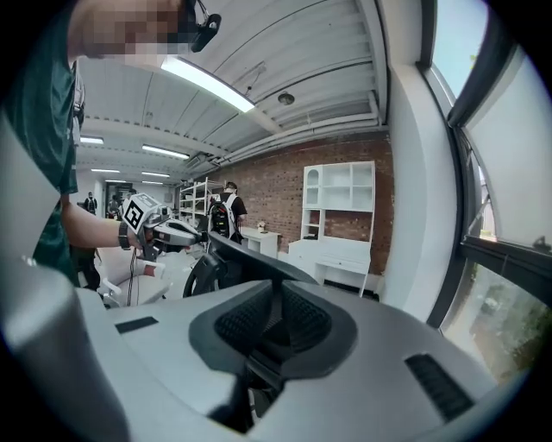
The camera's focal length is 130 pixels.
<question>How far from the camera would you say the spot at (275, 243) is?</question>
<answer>248 cm</answer>
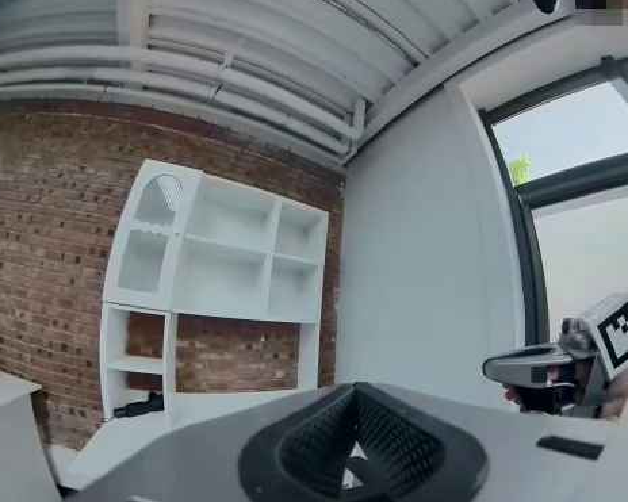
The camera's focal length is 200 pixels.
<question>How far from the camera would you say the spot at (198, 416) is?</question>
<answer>72 cm</answer>
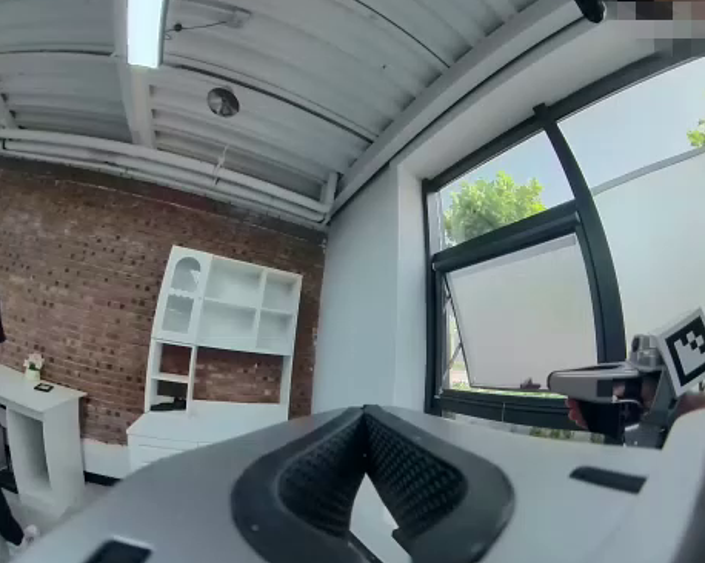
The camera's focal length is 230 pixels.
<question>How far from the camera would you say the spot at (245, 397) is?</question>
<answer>170 cm</answer>
